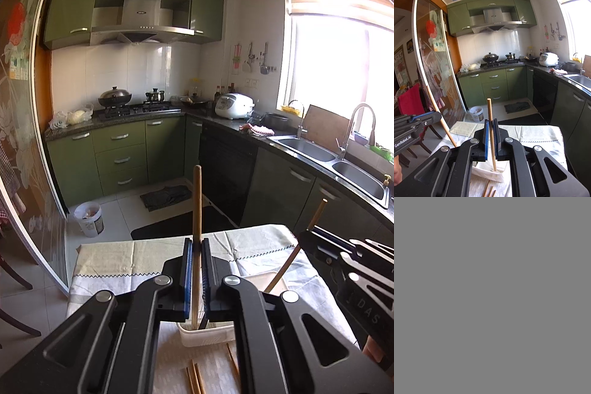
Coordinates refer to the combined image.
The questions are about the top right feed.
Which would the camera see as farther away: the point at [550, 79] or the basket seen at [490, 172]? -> the point at [550, 79]
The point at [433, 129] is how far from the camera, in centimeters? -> 117.7cm
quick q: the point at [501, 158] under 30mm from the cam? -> no
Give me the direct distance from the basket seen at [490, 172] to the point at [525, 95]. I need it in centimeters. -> 185.9cm
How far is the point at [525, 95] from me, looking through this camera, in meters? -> 1.864m
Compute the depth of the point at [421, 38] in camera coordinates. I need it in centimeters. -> 59.3cm
